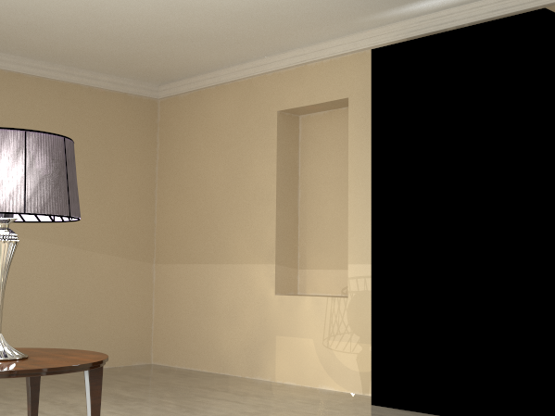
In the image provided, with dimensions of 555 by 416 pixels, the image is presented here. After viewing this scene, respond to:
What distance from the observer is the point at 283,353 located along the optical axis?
228 inches

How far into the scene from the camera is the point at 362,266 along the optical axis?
17.4 feet

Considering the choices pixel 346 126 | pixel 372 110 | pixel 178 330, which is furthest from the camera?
pixel 178 330

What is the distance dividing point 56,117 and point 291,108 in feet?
6.20

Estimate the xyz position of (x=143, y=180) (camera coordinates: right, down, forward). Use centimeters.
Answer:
(-113, -24, 695)

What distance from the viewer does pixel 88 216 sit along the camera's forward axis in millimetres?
6581

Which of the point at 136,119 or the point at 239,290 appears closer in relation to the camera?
the point at 239,290

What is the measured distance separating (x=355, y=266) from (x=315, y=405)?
38.4 inches

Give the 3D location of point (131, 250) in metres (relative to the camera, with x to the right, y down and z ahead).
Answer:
(-1.21, 0.35, 6.84)

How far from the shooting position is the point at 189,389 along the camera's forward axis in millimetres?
5447

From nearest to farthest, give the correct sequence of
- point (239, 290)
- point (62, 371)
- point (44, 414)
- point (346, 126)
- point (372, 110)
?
1. point (62, 371)
2. point (44, 414)
3. point (372, 110)
4. point (346, 126)
5. point (239, 290)

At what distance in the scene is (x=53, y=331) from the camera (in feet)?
20.8

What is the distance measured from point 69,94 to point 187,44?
4.14 feet

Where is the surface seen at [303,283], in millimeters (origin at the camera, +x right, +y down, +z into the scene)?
(191, 554, 6015)

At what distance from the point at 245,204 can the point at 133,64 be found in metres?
1.41

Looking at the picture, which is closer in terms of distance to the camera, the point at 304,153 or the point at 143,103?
the point at 304,153

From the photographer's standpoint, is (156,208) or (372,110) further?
(156,208)

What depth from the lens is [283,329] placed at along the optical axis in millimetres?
5805

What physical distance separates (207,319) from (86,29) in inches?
93.9

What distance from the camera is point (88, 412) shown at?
8.34 ft

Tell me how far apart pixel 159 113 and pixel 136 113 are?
226mm

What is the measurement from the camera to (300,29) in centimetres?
536

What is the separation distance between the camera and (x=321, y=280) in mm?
5883
